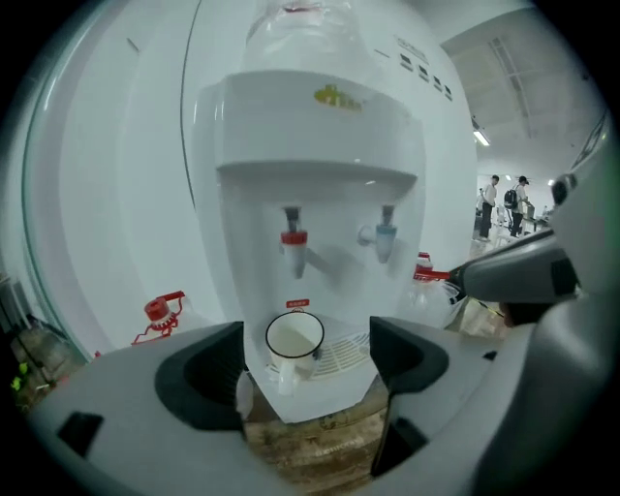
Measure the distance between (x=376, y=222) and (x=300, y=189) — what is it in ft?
0.39

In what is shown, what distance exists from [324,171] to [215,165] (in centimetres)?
10.4

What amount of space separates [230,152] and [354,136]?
0.401 feet

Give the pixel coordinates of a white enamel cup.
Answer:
[294, 338]

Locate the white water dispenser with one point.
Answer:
[320, 137]

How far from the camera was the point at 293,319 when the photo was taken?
0.656 ft

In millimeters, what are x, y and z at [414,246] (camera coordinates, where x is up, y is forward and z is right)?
(2, 207, 168)

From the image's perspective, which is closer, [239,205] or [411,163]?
[239,205]

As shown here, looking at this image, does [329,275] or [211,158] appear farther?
[329,275]

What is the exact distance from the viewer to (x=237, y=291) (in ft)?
0.51

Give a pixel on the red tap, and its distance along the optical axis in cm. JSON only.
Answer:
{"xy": [294, 241], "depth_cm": 12.6}

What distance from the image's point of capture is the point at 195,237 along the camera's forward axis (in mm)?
344

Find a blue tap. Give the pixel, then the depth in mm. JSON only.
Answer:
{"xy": [387, 236], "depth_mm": 157}

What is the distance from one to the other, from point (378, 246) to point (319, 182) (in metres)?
0.10

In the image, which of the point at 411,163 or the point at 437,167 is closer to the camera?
the point at 411,163

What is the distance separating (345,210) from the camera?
0.18 meters

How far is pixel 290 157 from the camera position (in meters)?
0.12

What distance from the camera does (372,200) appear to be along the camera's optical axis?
0.19 metres

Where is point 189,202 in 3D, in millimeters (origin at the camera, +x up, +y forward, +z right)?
(119, 314, -320)

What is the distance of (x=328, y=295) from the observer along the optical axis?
0.22 m

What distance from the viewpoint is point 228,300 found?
154 mm
